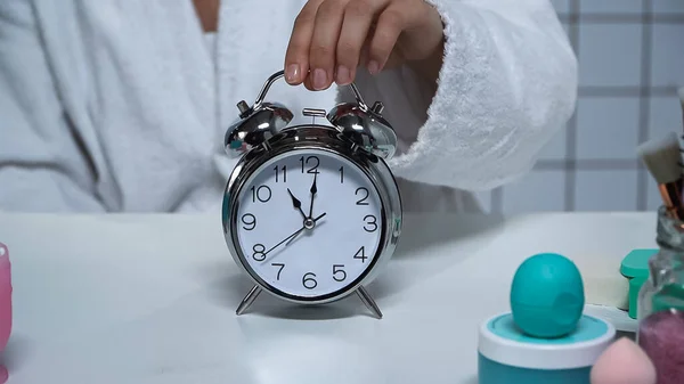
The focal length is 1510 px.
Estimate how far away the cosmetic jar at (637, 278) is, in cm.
94.1
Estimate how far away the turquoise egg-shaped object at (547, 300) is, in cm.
80.5
